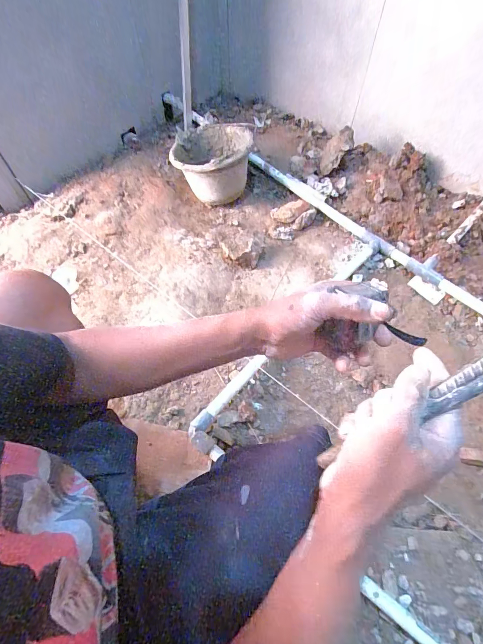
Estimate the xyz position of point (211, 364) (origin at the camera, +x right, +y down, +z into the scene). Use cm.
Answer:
(-3.3, 4.9, 38.2)

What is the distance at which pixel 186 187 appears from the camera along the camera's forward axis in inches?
44.75

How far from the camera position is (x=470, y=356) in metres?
0.888

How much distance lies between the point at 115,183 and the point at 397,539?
122.7cm

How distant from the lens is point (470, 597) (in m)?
0.621

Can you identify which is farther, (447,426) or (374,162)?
(374,162)

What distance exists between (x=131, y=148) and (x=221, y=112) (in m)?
0.414

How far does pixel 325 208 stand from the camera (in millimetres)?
1072

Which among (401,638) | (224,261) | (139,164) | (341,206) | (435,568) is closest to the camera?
(401,638)

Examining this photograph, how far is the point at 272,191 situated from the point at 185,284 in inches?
19.79

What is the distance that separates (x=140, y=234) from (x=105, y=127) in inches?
20.16

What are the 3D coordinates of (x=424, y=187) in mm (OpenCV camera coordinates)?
(599, -440, 1109)

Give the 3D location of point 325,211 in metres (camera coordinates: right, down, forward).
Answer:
(0.270, -0.352, 1.082)

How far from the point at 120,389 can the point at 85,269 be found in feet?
2.150

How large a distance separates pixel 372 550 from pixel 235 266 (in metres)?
0.728

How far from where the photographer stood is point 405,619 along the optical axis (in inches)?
22.02

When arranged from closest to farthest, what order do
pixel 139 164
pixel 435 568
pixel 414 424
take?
pixel 414 424 < pixel 435 568 < pixel 139 164

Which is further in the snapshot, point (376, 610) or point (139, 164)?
point (139, 164)

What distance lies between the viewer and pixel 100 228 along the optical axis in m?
1.018

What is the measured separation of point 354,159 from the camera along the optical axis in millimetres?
1197

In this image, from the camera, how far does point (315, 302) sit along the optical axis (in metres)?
0.303

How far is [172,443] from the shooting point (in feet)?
2.387

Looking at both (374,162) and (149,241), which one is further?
(374,162)
